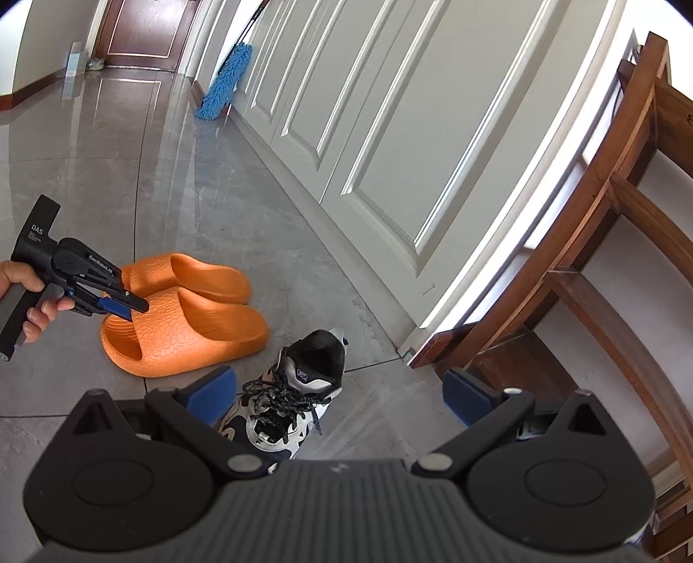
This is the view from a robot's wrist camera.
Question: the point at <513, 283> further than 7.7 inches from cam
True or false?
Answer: true

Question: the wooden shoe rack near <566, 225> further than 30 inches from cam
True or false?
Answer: false

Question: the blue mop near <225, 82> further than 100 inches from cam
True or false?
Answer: false

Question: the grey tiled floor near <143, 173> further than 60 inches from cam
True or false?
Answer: false

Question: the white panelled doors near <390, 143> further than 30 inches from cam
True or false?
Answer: false

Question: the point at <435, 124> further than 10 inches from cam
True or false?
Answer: true

